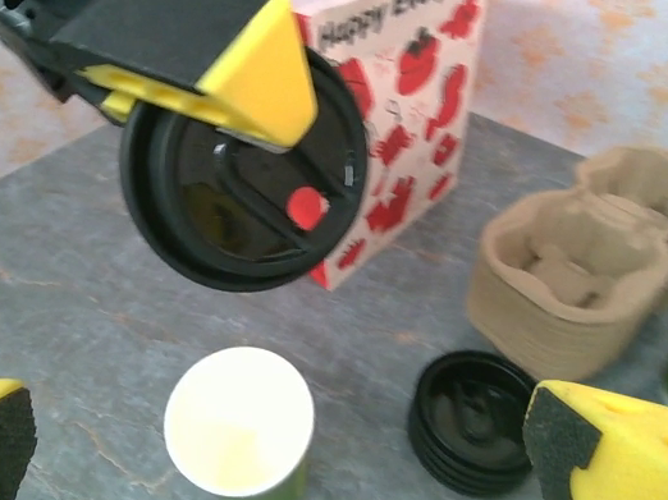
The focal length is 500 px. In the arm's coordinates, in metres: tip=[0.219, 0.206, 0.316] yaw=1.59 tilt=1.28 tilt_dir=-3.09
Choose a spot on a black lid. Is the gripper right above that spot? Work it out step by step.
Black lid: at (241, 201)
Going straight down, the gripper lands: below the image
Offset right in the image ≈ -0.014 m
Offset up in the image ≈ 0.078 m
Image right, in the arm's axes = (cos(yaw), sin(yaw)) = (cos(1.59), sin(1.59)) = (-0.019, 1.000)
Image up, in the arm's axes = (-sin(yaw), cos(yaw)) = (-1.000, -0.019)
Move = offset right · image right + offset up · image up = -0.014 · (-0.019, 1.000) + 0.078 · (-1.000, -0.019) = (-0.078, -0.015) m
Goal = tip + move = (0.219, 0.206) + (-0.078, -0.015) = (0.141, 0.191) m
Distance to move = √((-0.078)² + (-0.015)²) = 0.079 m
Lined up (within 0.02 m)? 0.079 ≥ 0.02, so no
